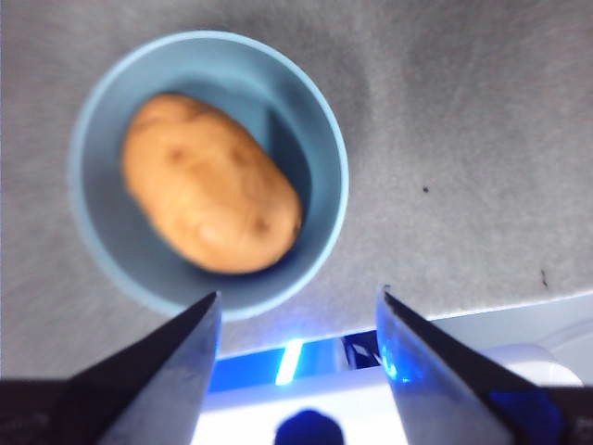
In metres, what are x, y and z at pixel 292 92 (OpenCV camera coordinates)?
(-0.006, -0.061, 0.199)

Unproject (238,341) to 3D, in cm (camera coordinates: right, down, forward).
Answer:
(-3.8, 7.0, 24.3)

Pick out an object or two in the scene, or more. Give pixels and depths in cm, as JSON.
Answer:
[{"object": "potato", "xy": [211, 197], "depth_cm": 17.6}, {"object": "bowl", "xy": [284, 125], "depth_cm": 21.9}]

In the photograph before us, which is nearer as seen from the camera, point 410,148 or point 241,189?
point 241,189

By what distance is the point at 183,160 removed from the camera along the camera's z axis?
18.0cm

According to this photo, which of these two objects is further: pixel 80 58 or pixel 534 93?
pixel 80 58

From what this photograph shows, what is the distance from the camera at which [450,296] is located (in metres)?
0.234

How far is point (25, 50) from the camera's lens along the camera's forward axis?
24.1 centimetres

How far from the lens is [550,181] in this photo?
0.220 meters

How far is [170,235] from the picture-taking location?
0.602ft

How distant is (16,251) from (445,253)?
25.6cm

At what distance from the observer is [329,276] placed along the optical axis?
0.240m

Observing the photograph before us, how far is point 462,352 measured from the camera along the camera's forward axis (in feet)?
0.251

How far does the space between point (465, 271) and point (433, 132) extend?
78 mm

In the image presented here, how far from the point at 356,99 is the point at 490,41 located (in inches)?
2.88

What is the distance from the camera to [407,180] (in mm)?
228

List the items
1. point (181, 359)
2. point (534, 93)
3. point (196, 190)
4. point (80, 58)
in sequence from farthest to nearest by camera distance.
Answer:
point (80, 58)
point (534, 93)
point (196, 190)
point (181, 359)

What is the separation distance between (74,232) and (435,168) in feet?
0.700
